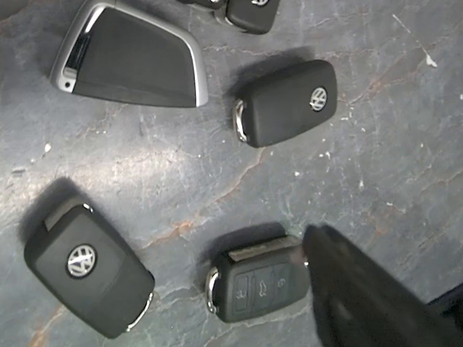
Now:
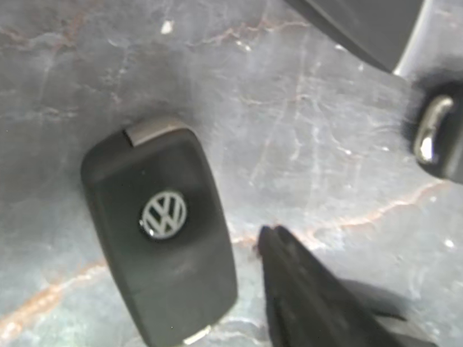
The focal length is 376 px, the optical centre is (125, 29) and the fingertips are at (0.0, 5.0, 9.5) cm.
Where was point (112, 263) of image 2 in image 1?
[62, 302]
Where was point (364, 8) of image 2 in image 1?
[156, 88]
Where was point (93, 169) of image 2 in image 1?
[30, 254]
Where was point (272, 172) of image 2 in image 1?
[154, 193]
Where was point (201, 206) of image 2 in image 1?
[101, 244]
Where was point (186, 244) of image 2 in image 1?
[102, 269]
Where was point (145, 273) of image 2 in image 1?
[84, 298]
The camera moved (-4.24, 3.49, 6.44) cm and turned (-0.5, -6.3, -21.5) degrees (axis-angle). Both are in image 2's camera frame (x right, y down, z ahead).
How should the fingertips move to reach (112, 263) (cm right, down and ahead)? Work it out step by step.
Match in image 1: (62, 302)
Lens distortion: small, but non-square pixels can throw off triangulation
Depth ≈ 9.8 cm
Right of the camera ≈ -0.3 cm
Down from the camera ≈ 5.7 cm
From the fingertips = (right, down, depth) - fingertips = (-0.3, 5.7, 9.8) - (0.0, 5.0, 9.5) = (-0.3, 0.7, 0.3) cm
Would the fingertips close on that exact spot? yes
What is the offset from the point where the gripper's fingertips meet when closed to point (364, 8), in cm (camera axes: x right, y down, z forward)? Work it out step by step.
Match in image 1: (156, 88)
Lens distortion: small
Corrected for the turn = (156, 88) rotated by (0.5, 6.3, 21.5) degrees = (174, 100)
Shift in x = 174 - 364 = -190 px
Pixels from centre = 174 - 125 = 49 px
Depth = (focal length × move right - pixels from centre × move ahead) / shift = (376 × (-4.24) - 49 × 6.44) / (-190) = (-1594.24 - 315.56) / (-190) = -1909.8 / (-190) = 10.1 cm
Right of the camera = (x - centre x) × depth / focal length = (364 - 125) × 10.1 / 376 = 6.4 cm
Down from the camera = (y - centre y) × depth / focal length = (8 - 29) × 10.1 / 376 = -0.6 cm
From the fingertips = (right, down, depth) - fingertips = (6.4, -0.6, 10.1) - (0.0, 5.0, 9.5) = (6.4, -5.6, 0.6) cm
Would the fingertips close on that exact spot? no
